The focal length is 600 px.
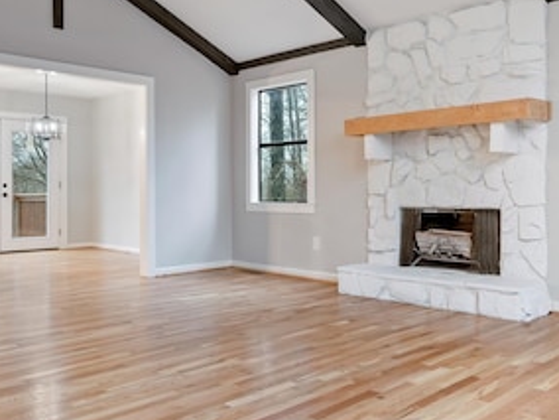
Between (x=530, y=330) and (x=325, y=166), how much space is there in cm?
276

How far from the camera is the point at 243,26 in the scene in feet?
20.4

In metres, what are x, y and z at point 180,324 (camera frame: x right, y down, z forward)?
(-0.68, 0.78, 4.21)

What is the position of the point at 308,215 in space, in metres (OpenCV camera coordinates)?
(0.31, 0.05, 6.30)

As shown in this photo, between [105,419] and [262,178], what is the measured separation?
15.1 feet

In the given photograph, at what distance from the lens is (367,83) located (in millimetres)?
5659

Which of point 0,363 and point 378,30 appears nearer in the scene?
point 0,363

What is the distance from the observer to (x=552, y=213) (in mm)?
4463

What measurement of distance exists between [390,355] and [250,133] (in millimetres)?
4019

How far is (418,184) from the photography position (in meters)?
5.28

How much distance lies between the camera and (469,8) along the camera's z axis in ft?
15.7

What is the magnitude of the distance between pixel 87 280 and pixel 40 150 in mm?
3962

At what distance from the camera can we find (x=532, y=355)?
132 inches

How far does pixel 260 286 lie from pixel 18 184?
526 centimetres

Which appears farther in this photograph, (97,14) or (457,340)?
(97,14)

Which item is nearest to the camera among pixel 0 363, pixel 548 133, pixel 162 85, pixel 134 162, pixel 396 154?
pixel 0 363

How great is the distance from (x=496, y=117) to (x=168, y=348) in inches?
111

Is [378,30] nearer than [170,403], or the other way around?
[170,403]

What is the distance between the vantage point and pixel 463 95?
4.87m

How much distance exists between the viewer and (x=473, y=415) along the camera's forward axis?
2515 mm

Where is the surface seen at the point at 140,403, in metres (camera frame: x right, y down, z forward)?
(-0.60, 0.84, 2.71)

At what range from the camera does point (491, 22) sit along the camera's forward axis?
4661mm

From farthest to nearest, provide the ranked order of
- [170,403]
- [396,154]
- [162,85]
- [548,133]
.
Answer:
[162,85] > [396,154] > [548,133] > [170,403]
